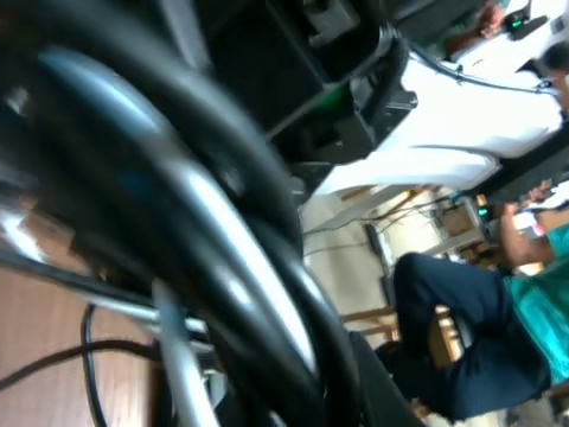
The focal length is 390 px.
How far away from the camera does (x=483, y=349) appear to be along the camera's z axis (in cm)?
122.2

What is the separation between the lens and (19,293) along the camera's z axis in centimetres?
25.7

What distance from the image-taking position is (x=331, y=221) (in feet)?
7.86

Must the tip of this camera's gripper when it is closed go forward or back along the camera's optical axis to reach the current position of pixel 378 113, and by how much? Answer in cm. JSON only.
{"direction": "forward", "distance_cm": 12.8}

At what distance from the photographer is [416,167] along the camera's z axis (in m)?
0.34

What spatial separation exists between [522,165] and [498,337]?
1.18 meters

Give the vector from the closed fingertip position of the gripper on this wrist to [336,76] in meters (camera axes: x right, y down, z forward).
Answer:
(0.011, -0.075, 0.019)

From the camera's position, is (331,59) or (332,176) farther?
(332,176)

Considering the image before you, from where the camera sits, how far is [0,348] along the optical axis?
0.24 metres

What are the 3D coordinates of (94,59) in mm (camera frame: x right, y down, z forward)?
(-31, -25, 65)

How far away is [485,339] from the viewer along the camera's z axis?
1279 millimetres

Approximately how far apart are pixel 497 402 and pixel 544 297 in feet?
1.56

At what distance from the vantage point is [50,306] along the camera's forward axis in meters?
0.27

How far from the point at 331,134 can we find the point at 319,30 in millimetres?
118

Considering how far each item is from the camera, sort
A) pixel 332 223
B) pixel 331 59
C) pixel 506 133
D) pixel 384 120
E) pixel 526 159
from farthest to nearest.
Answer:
pixel 332 223 > pixel 526 159 > pixel 506 133 > pixel 384 120 > pixel 331 59

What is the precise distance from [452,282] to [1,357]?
1.27m

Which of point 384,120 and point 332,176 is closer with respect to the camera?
point 384,120

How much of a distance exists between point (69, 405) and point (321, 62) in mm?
259

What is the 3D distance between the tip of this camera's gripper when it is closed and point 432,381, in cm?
128.8

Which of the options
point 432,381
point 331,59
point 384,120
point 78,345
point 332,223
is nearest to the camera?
point 331,59

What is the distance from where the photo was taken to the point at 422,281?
1.21 m

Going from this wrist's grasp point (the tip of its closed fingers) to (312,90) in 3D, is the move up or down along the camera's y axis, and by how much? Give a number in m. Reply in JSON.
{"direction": "up", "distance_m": 0.070}

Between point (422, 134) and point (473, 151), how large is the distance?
3.21 inches

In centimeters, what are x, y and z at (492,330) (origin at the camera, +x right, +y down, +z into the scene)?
(74.8, 42.0, 133.1)

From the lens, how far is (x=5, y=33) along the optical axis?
65 mm

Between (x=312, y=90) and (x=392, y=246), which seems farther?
(x=392, y=246)

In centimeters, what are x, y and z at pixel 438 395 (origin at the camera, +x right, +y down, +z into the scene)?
(47.6, 56.4, 115.7)
